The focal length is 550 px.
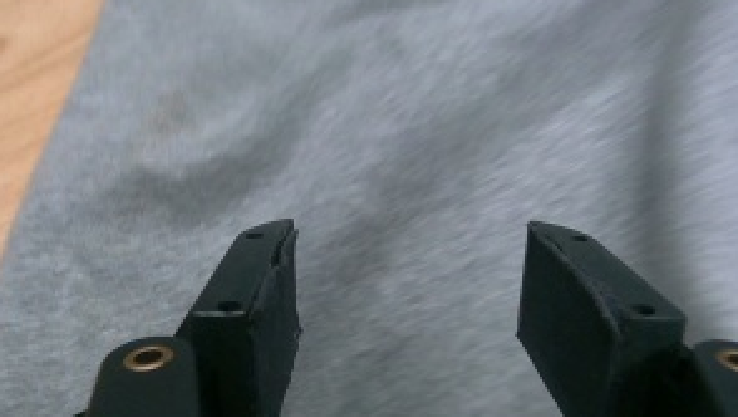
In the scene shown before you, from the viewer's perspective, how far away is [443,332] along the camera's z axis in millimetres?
135

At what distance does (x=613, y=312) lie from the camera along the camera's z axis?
72mm

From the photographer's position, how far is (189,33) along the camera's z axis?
0.19 m

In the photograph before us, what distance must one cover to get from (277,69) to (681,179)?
0.13 m

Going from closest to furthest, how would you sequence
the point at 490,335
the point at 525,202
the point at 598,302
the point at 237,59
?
the point at 598,302 < the point at 490,335 < the point at 525,202 < the point at 237,59

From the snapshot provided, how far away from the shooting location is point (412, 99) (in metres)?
0.17

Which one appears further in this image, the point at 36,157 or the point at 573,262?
the point at 36,157

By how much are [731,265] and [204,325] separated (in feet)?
0.47

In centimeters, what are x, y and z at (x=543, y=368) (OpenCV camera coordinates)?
(3.0, 2.7, 9.2)

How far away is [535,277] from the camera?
0.10 metres

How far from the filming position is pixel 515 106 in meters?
0.17

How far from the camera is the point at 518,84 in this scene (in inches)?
7.09

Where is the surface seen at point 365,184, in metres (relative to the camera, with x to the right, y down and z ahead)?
(-0.001, -0.007, 0.157)

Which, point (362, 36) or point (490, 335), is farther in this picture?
point (362, 36)

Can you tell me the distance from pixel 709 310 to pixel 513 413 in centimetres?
6.1

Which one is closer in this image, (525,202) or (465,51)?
(525,202)

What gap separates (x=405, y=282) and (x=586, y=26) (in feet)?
0.39

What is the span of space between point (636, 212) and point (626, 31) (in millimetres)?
76

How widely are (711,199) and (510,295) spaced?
7.0 centimetres

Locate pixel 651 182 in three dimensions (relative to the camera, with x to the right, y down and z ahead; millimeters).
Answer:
(83, -8, 162)

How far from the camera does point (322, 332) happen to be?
13.3cm

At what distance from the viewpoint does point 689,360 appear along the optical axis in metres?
0.07

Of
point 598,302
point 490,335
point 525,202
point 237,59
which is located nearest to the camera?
point 598,302
